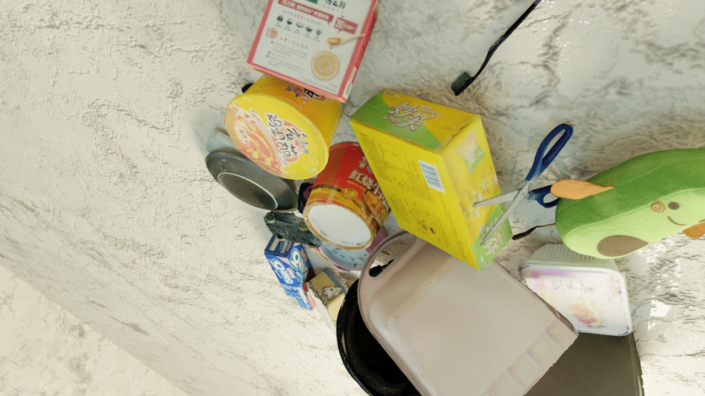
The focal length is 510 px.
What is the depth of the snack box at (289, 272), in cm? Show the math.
Opposite edges: (273, 235), (312, 310)
Actual size across the view ≈ 17.6 cm
Apparent size = √((312 − 273)² + (310 − 235)²) = 85 px
Distance = focal length × actual size ÷ apparent size = 510 × 17.6 ÷ 85 = 105.6 cm
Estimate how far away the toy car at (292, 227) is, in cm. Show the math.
Opposite edges: (266, 226), (320, 240)
Actual size across the view ≈ 9.4 cm
Apparent size = √((320 − 266)² + (240 − 226)²) = 56 px
Distance = focal length × actual size ÷ apparent size = 510 × 9.4 ÷ 56 = 85.6 cm
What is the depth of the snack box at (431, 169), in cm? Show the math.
Opposite edges: (394, 92), (480, 270)
Actual size across the view ≈ 24.8 cm
Apparent size = √((480 − 394)² + (270 − 92)²) = 198 px
Distance = focal length × actual size ÷ apparent size = 510 × 24.8 ÷ 198 = 63.9 cm
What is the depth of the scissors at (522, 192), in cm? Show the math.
Opposite edges: (569, 125), (480, 243)
Actual size across the view ≈ 17.5 cm
Apparent size = √((569 − 480)² + (243 − 125)²) = 148 px
Distance = focal length × actual size ÷ apparent size = 510 × 17.5 ÷ 148 = 60.3 cm
